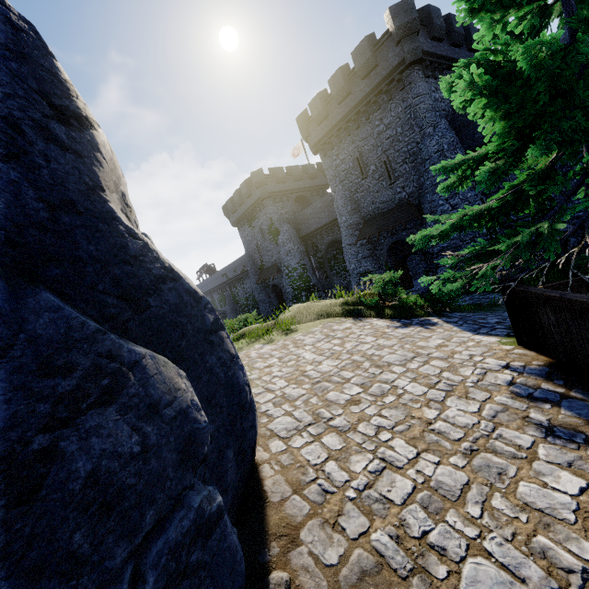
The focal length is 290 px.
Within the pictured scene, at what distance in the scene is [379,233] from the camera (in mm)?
22656

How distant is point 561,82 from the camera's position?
13.5ft

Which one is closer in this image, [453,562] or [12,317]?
[12,317]

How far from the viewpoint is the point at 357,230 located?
2480cm

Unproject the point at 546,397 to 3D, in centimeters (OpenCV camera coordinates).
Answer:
(354, 144, 414)

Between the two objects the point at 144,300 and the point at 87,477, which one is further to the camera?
the point at 144,300

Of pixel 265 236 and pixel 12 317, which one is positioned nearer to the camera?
pixel 12 317

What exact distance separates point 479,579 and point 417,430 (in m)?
1.70

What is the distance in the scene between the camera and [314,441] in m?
4.11

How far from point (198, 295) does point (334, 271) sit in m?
33.2

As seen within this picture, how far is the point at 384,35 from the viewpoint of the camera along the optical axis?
1830 cm

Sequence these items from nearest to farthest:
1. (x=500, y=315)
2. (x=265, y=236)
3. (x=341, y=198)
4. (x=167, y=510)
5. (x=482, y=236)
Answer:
(x=167, y=510)
(x=500, y=315)
(x=482, y=236)
(x=341, y=198)
(x=265, y=236)

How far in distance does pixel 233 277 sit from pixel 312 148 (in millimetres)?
33960

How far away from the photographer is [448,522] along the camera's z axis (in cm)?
281

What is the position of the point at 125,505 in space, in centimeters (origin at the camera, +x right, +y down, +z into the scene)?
(-74, 93, 129)

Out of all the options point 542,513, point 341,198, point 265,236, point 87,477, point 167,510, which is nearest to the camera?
point 87,477

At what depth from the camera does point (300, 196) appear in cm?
3784

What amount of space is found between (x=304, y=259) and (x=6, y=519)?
1358 inches

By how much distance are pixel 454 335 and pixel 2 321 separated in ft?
25.4

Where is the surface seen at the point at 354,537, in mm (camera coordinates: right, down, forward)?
(574, 2318, 2805)

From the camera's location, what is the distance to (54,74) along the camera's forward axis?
1.90 m

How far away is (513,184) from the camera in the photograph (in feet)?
19.2

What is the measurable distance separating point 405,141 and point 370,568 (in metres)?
22.4
